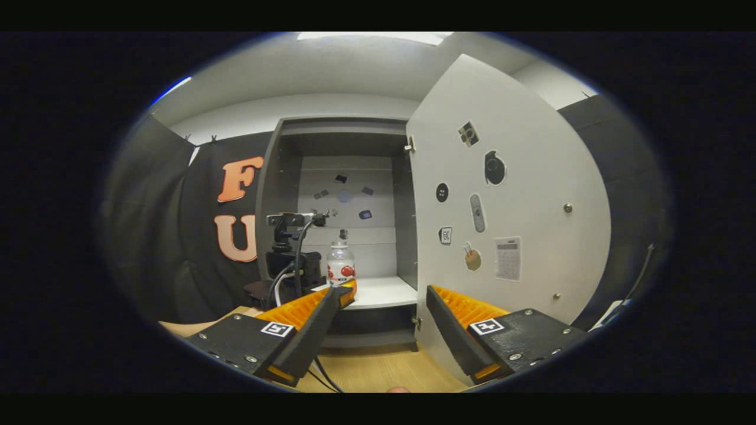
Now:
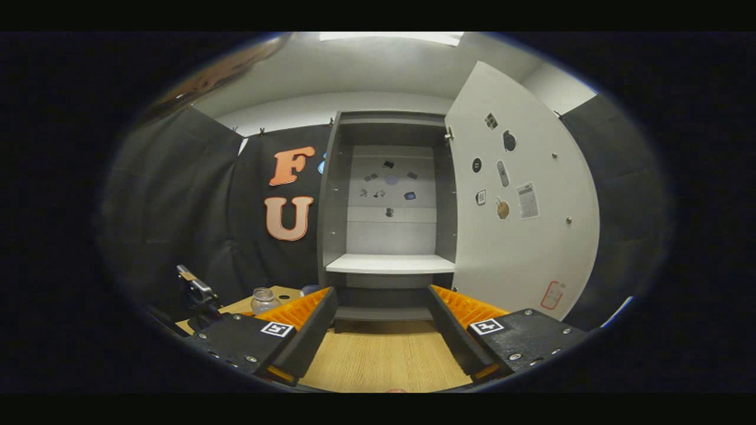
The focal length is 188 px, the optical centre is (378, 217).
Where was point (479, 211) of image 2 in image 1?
[443, 250]
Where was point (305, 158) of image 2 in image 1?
[254, 170]
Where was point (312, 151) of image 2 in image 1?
[260, 162]
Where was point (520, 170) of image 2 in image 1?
[504, 216]
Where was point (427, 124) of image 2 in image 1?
[385, 132]
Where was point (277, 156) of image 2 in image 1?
[226, 168]
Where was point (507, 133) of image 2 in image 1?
[491, 156]
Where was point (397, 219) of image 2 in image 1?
[352, 242]
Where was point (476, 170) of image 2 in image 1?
[441, 198]
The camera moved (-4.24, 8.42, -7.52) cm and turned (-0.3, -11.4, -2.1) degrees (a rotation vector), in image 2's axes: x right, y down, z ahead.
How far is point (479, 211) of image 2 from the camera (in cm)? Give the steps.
In image 1: (443, 250)
Lens distortion: too large to triangulate
Depth ≈ 35.8 cm
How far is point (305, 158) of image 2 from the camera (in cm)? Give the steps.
In image 1: (254, 170)
Lens distortion: too large to triangulate
Depth ≈ 94.6 cm
